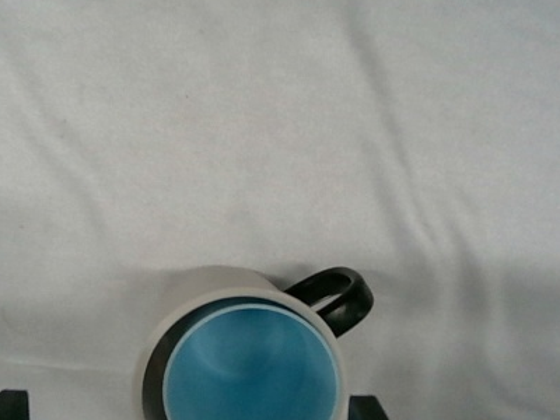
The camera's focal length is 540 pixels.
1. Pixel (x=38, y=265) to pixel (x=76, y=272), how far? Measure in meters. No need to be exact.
0.02
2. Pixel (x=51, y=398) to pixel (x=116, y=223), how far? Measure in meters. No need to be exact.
0.11
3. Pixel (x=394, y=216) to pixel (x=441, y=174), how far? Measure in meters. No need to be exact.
0.04
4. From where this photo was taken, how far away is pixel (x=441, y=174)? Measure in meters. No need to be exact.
0.34
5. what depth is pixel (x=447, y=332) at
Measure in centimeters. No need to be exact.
34
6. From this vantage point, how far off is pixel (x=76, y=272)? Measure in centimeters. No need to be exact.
30
